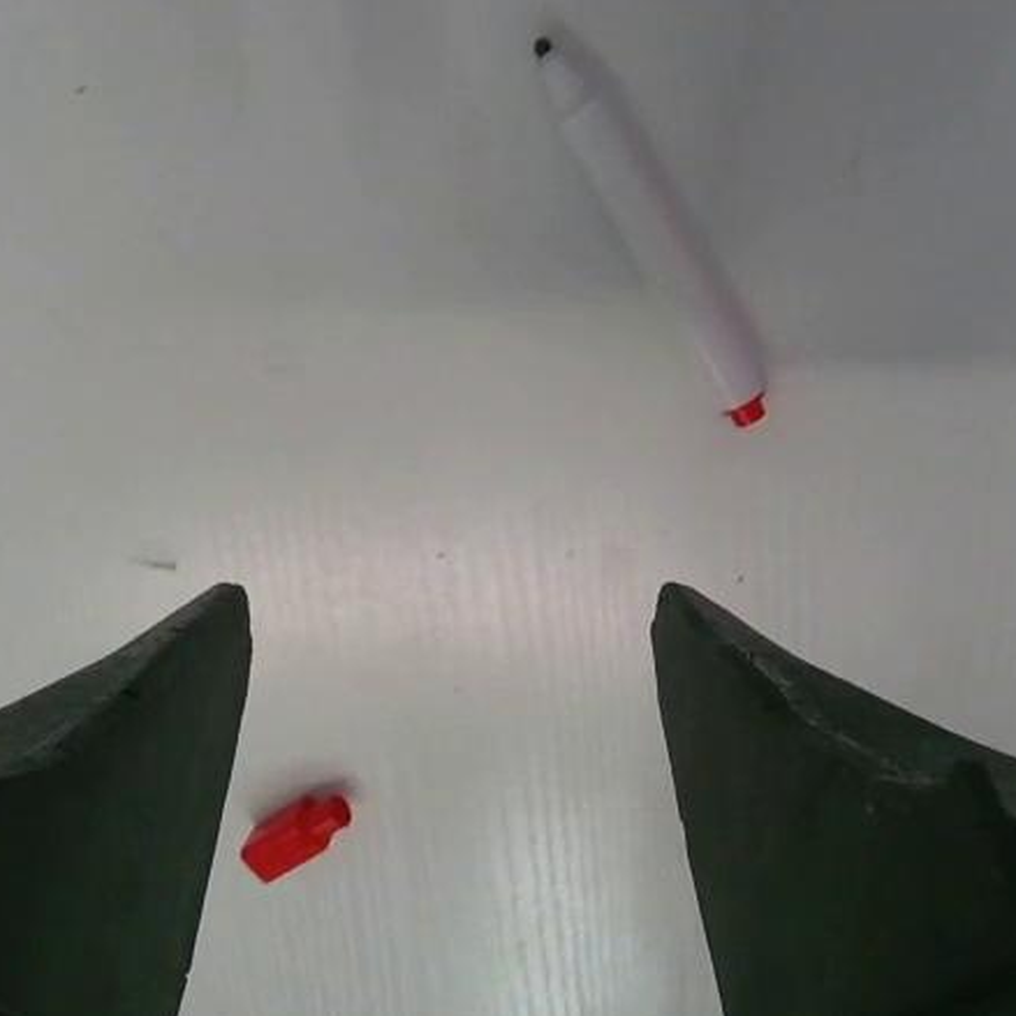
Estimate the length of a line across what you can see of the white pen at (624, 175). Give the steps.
Actual size ≈ 8.7 cm
Edge pixels: (546, 38), (763, 418)
Size in the image = √((763 − 546)² + (418 − 38)²) = 438 px
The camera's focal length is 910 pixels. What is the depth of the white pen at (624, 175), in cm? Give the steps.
Depth = focal length × actual size ÷ size in the image = 910 × 8.7 ÷ 438 = 18.1 cm
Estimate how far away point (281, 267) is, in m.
0.20
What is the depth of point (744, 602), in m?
0.21
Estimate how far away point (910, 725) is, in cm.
8.9
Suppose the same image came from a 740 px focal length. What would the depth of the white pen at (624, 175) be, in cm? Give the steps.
Depth = focal length × actual size ÷ size in the image = 740 × 8.7 ÷ 438 = 14.7 cm
